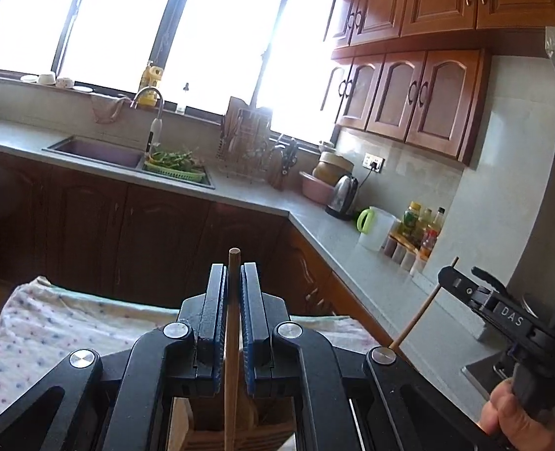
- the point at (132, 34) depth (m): 1.46
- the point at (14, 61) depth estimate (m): 1.20
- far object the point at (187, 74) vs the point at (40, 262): point at (187, 74)
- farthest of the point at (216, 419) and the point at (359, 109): point at (359, 109)
